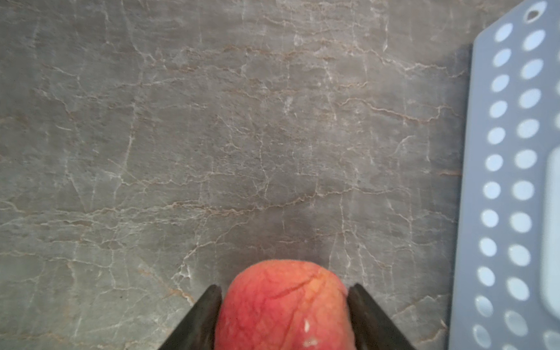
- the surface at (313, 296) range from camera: 0.083 m
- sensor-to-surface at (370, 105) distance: 0.139 m
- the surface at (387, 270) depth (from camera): 0.136 m
